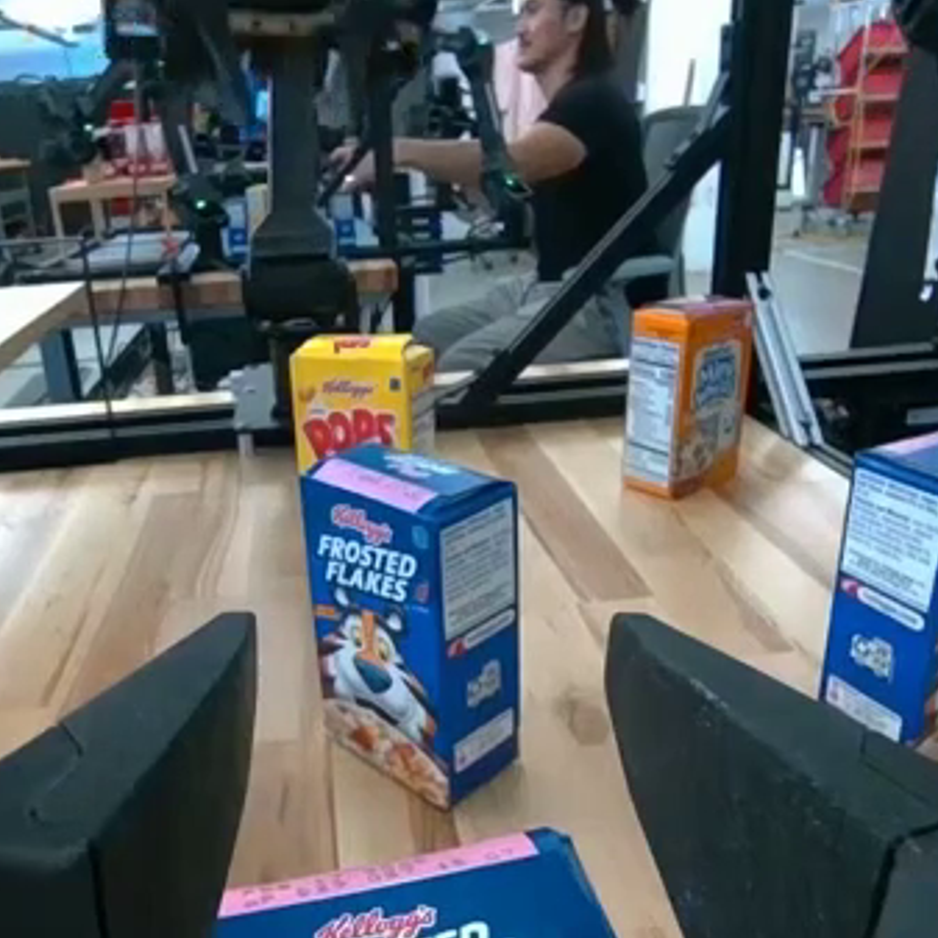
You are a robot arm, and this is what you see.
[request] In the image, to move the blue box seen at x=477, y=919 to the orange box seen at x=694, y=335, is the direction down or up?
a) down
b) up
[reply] b
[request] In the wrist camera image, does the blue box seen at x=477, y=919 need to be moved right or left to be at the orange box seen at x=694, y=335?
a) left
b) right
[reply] b
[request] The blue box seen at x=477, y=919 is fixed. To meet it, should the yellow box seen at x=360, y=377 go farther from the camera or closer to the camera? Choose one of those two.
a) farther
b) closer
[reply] b
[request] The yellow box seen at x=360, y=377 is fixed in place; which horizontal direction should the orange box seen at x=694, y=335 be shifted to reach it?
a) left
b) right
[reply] a
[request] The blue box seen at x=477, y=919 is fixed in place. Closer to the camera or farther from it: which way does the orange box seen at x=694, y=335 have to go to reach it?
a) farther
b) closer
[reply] b
